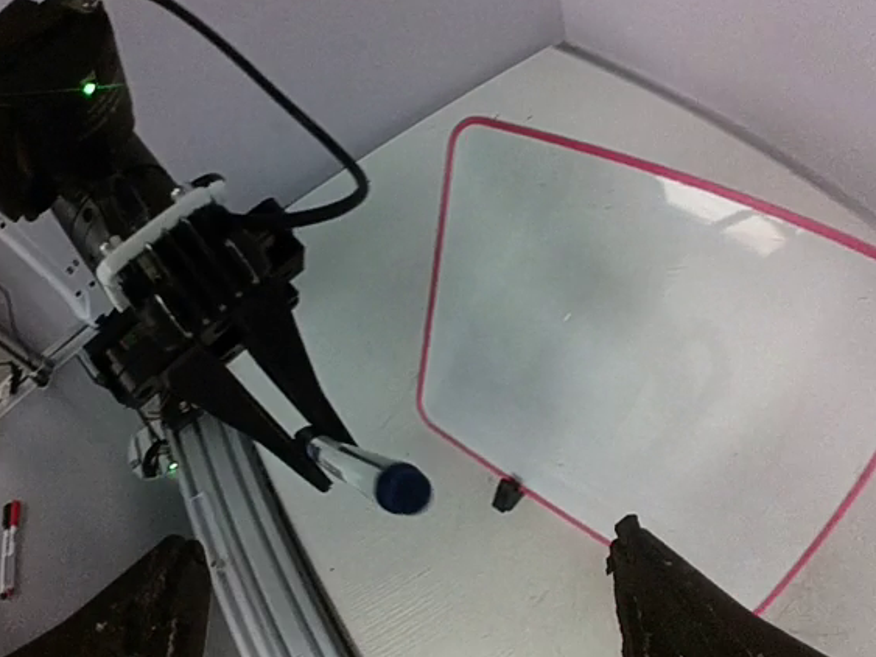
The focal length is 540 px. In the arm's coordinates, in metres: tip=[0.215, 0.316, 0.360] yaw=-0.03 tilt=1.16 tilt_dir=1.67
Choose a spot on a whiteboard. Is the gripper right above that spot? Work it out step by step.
Whiteboard: at (662, 347)
Going straight down, the gripper lands at: (534, 633)
Error right in the picture ≈ 0.108 m
Error up in the picture ≈ 0.146 m
Picture right, in the arm's axes = (cos(yaw), sin(yaw)) = (cos(-0.03), sin(-0.03)) = (1.000, -0.030)
Picture up, in the arm's axes = (-sin(yaw), cos(yaw)) = (0.030, 1.000)
Move = error right × picture right + error up × picture up = 0.108 × (1.000, -0.030) + 0.146 × (0.030, 1.000) = (0.112, 0.143) m
Goal = tip + move = (0.215, 0.316) + (0.112, 0.143) = (0.327, 0.459) m
Distance to move = √(0.112² + 0.143²) = 0.182 m
Lined up (within 0.02 m)? 0.182 ≥ 0.02, so no
